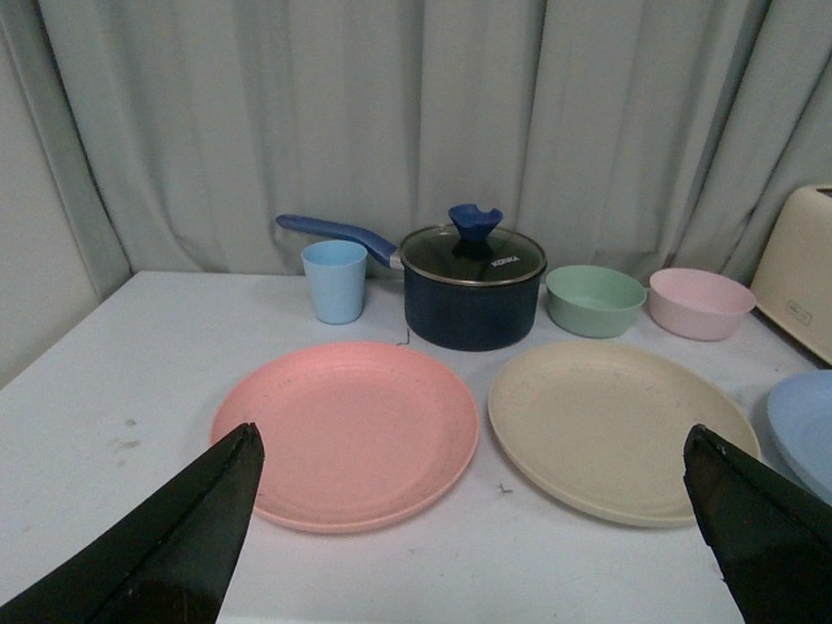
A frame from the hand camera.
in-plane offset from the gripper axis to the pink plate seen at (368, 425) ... 0.051 metres left / 0.248 metres down
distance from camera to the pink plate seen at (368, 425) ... 0.469 metres
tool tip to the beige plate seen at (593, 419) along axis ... 0.292 metres
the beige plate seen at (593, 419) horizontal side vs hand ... right
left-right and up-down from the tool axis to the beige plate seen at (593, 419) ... 0.157 metres right / 0.251 metres down
